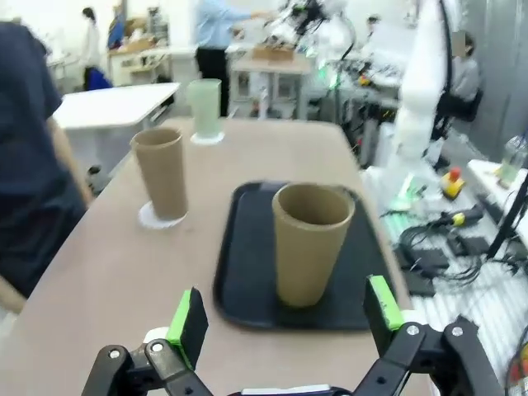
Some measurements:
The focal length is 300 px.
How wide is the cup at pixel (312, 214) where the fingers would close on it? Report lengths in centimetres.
7.4 cm.

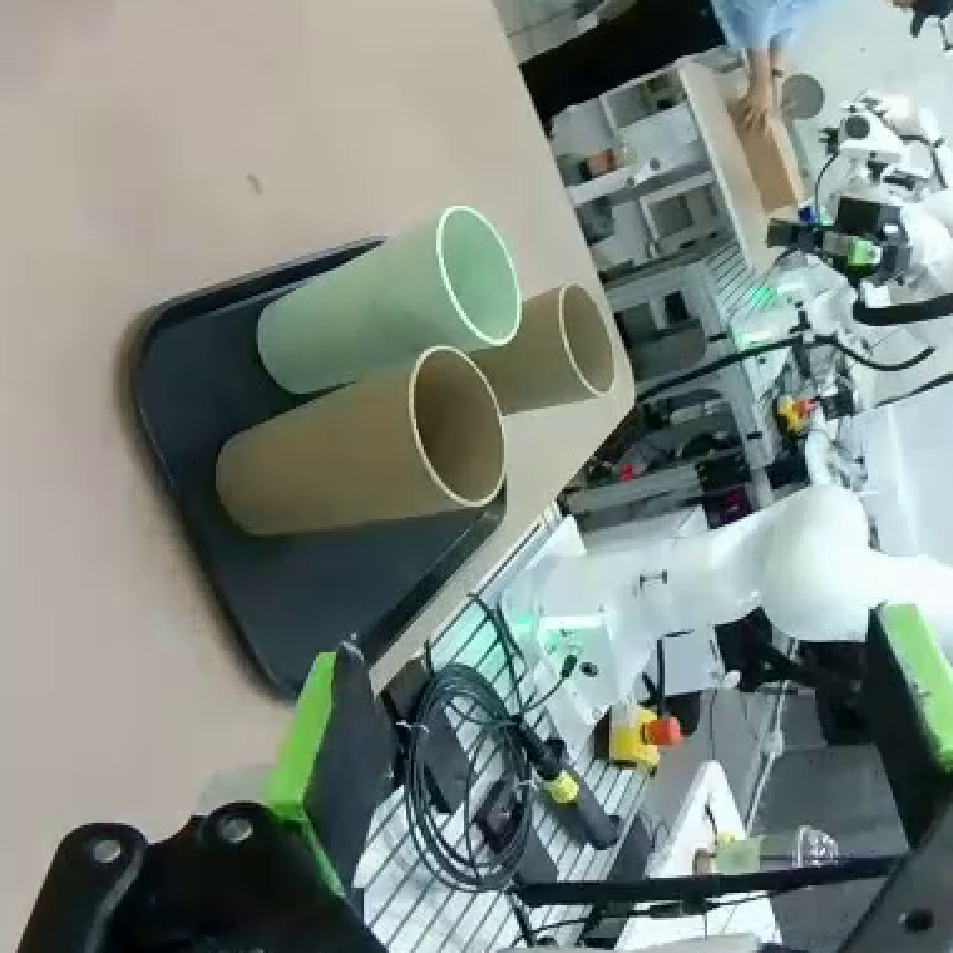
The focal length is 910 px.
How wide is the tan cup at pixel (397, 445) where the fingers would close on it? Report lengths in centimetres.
7.2 cm.

